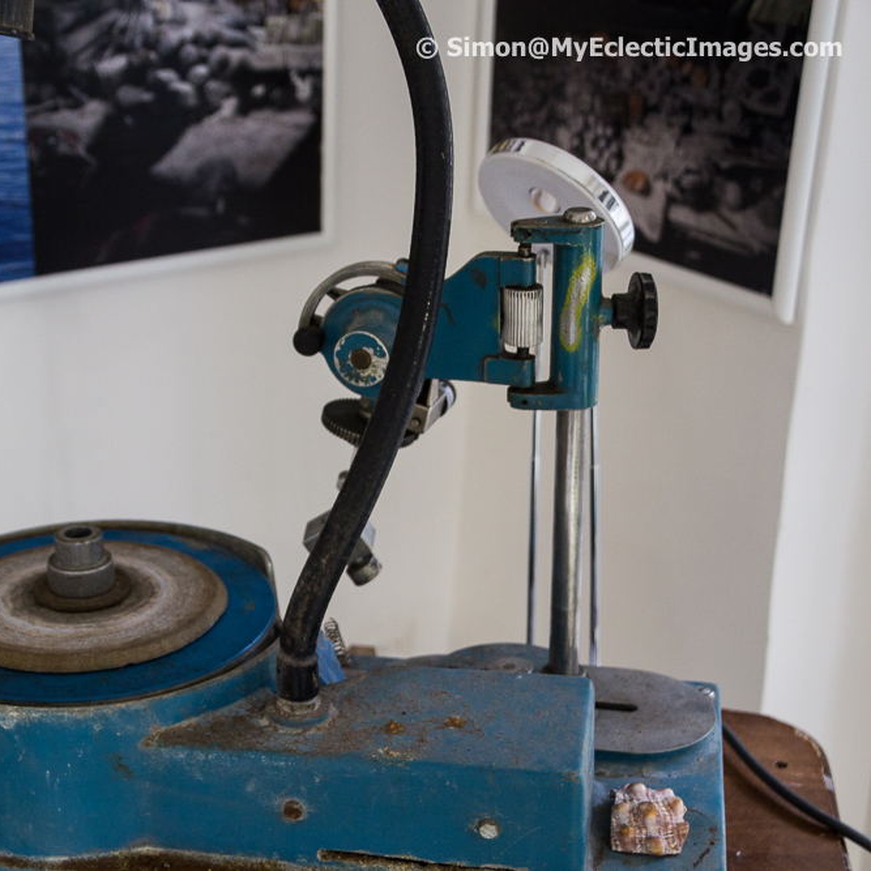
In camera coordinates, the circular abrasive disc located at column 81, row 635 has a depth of 95.0 cm.
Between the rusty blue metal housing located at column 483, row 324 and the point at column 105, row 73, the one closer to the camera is the rusty blue metal housing located at column 483, row 324.
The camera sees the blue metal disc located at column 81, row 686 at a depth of 91.6 cm.
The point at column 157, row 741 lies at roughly 90.1 cm from the camera.
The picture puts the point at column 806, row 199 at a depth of 119.4 cm.
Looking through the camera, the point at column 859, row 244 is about 121.1 cm away.
